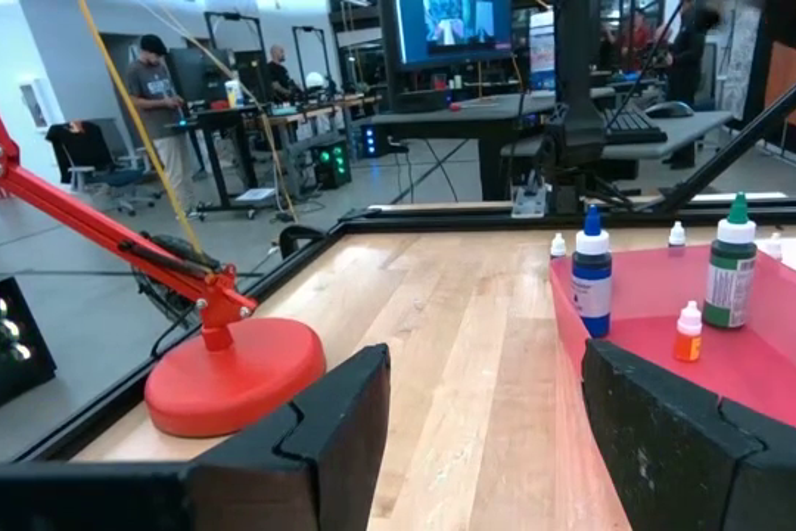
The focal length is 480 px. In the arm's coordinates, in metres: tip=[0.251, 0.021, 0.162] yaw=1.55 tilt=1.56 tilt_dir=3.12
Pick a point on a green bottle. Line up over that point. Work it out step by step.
Green bottle: pixel (730, 273)
Spot straight below the gripper: below the image
Gap right in the image ≈ 0.226 m
Gap up in the image ≈ 0.274 m
Image right, in the arm's axes = (cos(yaw), sin(yaw)) = (cos(1.55), sin(1.55)) = (0.021, 1.000)
Image up, in the arm's axes = (-sin(yaw), cos(yaw)) = (-1.000, 0.021)
Move = gap right × image right + gap up × image up = 0.226 × (0.021, 1.000) + 0.274 × (-1.000, 0.021) = (-0.269, 0.232) m
Target = tip + move = (0.251, 0.021) + (-0.269, 0.232) = (-0.018, 0.253) m
Length of the move = √((-0.269)² + 0.232²) = 0.355 m
Lined up to begin with (within 0.02 m)? 0.355 ≥ 0.02, so no
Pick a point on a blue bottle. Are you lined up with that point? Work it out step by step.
Blue bottle: pixel (591, 280)
Spot straight below the gripper: below the image
Gap right in the image ≈ 0.114 m
Gap up in the image ≈ 0.286 m
Image right, in the arm's axes = (cos(yaw), sin(yaw)) = (cos(1.55), sin(1.55)) = (0.021, 1.000)
Image up, in the arm's axes = (-sin(yaw), cos(yaw)) = (-1.000, 0.021)
Move = gap right × image right + gap up × image up = 0.114 × (0.021, 1.000) + 0.286 × (-1.000, 0.021) = (-0.284, 0.120) m
Target = tip + move = (0.251, 0.021) + (-0.284, 0.120) = (-0.033, 0.141) m
Length of the move = √((-0.284)² + 0.120²) = 0.308 m
Lined up (within 0.02 m)? 0.308 ≥ 0.02, so no
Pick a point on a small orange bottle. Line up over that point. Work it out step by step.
Small orange bottle: pixel (687, 332)
Spot straight below the gripper: below the image
Gap right in the image ≈ 0.178 m
Gap up in the image ≈ 0.241 m
Image right, in the arm's axes = (cos(yaw), sin(yaw)) = (cos(1.55), sin(1.55)) = (0.021, 1.000)
Image up, in the arm's axes = (-sin(yaw), cos(yaw)) = (-1.000, 0.021)
Move = gap right × image right + gap up × image up = 0.178 × (0.021, 1.000) + 0.241 × (-1.000, 0.021) = (-0.237, 0.183) m
Target = tip + move = (0.251, 0.021) + (-0.237, 0.183) = (0.014, 0.204) m
Length of the move = √((-0.237)² + 0.183²) = 0.299 m
Lined up to begin with (within 0.02 m)? 0.299 ≥ 0.02, so no
